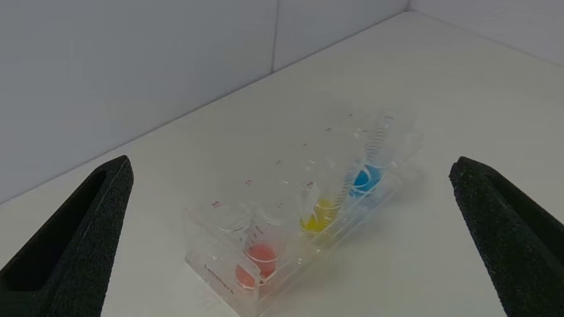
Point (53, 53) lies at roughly 14 inches from the camera.
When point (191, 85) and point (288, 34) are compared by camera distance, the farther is point (288, 34).
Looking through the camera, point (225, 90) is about 22 inches away.
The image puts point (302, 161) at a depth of 18 inches.
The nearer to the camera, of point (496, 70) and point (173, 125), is point (173, 125).
